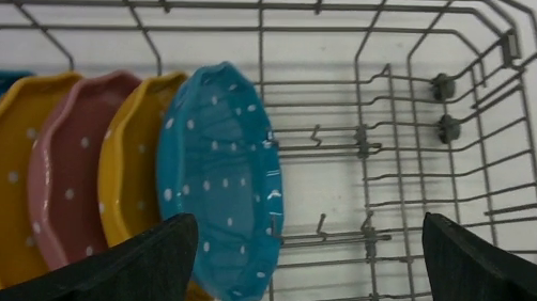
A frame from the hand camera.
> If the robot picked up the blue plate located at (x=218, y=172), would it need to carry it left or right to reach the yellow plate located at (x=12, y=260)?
Left.
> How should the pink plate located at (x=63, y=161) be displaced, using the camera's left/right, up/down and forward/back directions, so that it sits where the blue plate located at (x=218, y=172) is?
Right 8.7cm, down 0.7cm, forward 5.5cm.
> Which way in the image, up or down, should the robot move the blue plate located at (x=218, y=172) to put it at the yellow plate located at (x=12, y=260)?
Down.
